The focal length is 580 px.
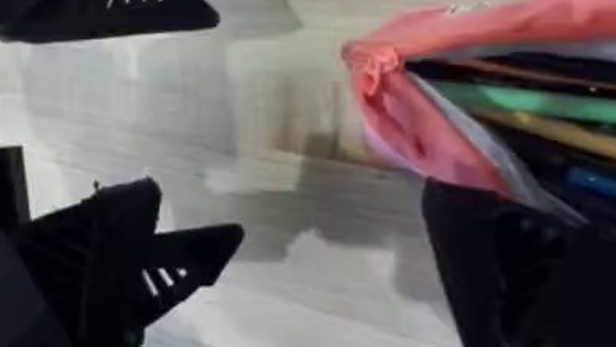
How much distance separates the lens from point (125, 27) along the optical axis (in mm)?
242

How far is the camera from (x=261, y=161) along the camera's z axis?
0.357 meters

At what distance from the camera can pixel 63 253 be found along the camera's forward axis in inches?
5.68

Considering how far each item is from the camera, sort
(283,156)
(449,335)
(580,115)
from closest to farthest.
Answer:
1. (580,115)
2. (449,335)
3. (283,156)

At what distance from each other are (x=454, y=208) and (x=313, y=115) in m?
0.185

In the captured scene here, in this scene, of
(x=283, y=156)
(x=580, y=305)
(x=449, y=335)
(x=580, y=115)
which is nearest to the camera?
(x=580, y=305)

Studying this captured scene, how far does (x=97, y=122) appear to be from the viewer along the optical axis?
406 mm

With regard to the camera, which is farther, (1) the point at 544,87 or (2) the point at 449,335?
(2) the point at 449,335

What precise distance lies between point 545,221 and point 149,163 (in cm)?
29.6

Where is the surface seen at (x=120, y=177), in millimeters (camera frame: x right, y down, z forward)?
(-131, 3, 401)

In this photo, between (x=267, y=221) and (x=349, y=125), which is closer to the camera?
(x=349, y=125)

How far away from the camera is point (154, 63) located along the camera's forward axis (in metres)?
0.381

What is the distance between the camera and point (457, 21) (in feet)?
0.725

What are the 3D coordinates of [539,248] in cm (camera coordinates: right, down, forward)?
(5.6, 1.8, 14.3)

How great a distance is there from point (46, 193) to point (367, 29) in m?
0.273

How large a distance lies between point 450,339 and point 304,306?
0.287 feet

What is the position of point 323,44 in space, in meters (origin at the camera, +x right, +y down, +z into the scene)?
(0.009, -0.075, 0.333)

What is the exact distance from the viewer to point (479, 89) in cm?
27.1

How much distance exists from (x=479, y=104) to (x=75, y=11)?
184 mm

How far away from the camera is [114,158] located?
40.2 cm

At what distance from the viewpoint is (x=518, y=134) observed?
0.269 m

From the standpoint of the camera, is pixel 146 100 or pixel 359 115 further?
pixel 146 100

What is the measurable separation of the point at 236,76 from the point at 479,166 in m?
0.181
